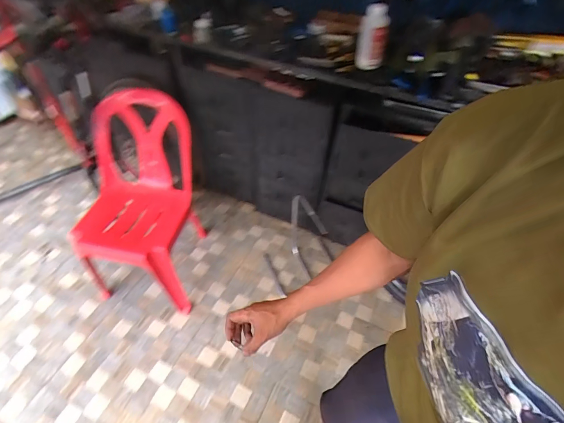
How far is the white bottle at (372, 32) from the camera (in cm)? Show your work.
Edge pixels: (378, 2), (367, 70)
True size ≈ 22.8 cm
Apparent size = √((378 - 367)² + (70 - 2)²) = 69 px
Focal length ≈ 310 px
Distance = focal length × true size / apparent size = 310 × 22.8 / 69 = 102.4 cm
